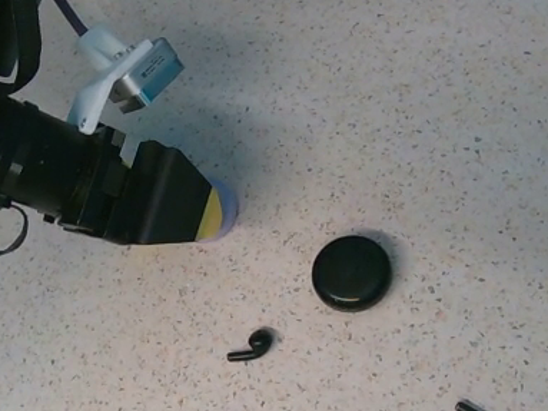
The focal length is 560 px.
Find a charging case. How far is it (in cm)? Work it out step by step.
Pixel: (352, 272)
Edges: (312, 273), (392, 273)
Span in the image = 392 - 312 = 80 px
True span ~ 4.8 cm
Distance = focal length * true span / span in the image = 560 * 4.8 / 80 = 33.6 cm
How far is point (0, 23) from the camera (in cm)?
27.3
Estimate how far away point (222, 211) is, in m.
0.371
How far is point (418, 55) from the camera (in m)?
0.397
